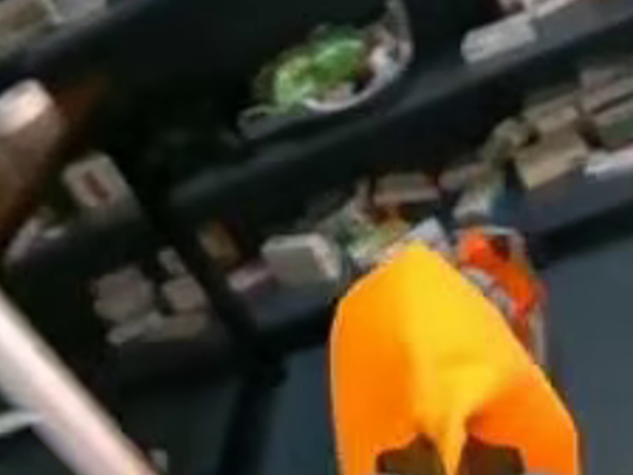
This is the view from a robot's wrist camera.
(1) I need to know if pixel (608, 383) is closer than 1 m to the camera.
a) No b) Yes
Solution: a)
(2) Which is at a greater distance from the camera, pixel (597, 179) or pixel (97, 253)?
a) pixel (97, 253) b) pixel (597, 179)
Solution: a)
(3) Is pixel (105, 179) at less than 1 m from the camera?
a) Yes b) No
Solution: b)
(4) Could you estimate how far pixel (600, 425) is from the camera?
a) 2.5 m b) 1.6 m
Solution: b)
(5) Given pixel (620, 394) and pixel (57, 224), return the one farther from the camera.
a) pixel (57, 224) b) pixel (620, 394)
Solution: a)
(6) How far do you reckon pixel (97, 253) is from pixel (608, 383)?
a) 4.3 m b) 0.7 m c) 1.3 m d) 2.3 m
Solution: c)
